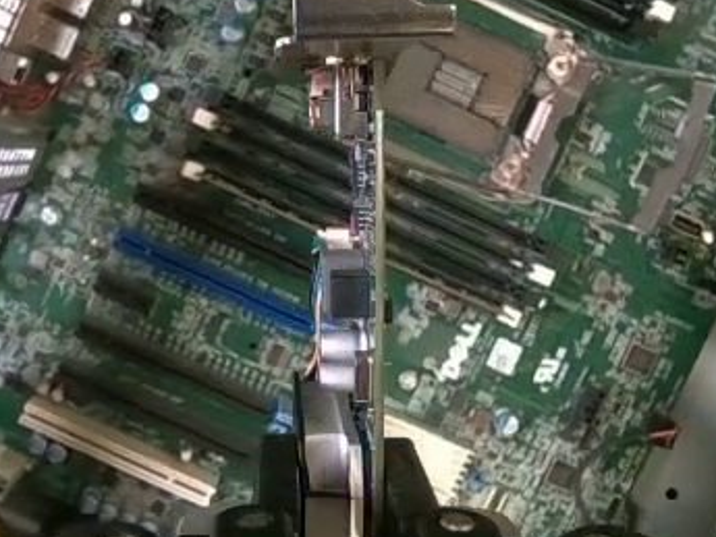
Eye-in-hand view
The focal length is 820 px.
Q1. What's the depth to the card seen at (x=353, y=305) in centimetres? A rough figure will do.
A1. Depth: 15 cm.

Q2. From this vantage point, how far off is the spot at pixel (x=542, y=459) in centimetres? A rough figure will do.
A2. About 36 cm.

Q3. Check whether the distance from the camera to the spot at pixel (x=638, y=133) exceeds 80 cm.
A3. No

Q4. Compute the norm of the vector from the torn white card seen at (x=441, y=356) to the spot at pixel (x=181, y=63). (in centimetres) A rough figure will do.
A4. I don't see any torn white card in this image.

